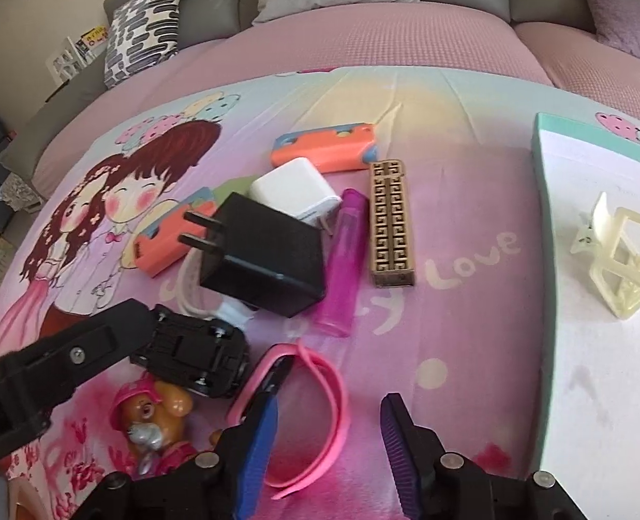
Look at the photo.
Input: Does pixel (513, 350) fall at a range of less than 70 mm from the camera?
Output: no
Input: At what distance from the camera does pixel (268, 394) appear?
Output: 10.4 cm
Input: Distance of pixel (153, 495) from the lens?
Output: 5.6 cm
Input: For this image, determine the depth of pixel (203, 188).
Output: 21.3 cm
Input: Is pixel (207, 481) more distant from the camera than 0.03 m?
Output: yes
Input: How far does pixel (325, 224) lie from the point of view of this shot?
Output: 17.2 cm
